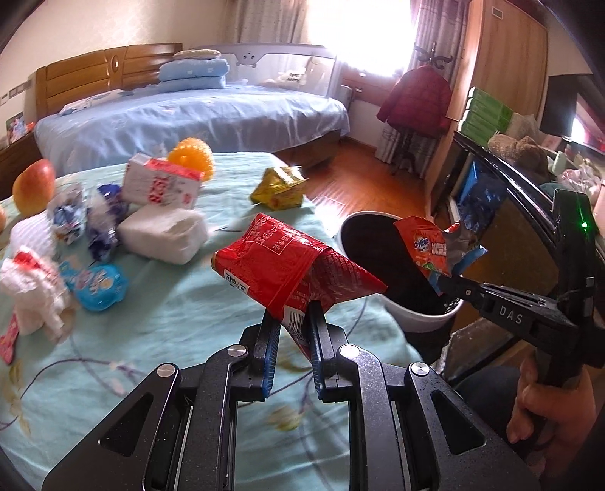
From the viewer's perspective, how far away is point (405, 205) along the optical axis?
148.3 centimetres

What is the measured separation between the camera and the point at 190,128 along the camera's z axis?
1.698ft

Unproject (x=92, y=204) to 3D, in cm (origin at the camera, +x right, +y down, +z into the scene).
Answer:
(-20.3, -4.5, 17.0)

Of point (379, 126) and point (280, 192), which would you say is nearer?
point (280, 192)

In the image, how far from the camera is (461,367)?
1.236 ft

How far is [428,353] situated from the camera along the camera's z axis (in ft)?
0.70

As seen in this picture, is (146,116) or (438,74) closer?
(146,116)

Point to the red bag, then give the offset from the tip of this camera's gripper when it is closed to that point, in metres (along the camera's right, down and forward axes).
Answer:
(291,274), offset (0.000, -0.024, -0.033)

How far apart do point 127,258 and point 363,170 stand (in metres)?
1.93

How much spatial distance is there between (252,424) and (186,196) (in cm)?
21.3

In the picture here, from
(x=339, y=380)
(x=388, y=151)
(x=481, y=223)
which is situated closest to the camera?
(x=339, y=380)

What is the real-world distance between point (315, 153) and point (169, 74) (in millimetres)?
1223

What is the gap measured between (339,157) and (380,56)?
4.373 feet

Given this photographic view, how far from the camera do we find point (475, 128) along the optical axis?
94.4 cm

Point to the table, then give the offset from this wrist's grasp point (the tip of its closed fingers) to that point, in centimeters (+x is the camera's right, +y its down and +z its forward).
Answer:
(170, 302), offset (-9.2, 0.7, 2.9)

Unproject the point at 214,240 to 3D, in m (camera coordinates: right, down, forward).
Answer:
(-0.071, -0.007, 0.211)

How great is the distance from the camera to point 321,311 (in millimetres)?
99

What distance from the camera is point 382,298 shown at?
0.21 metres

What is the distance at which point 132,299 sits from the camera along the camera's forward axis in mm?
152
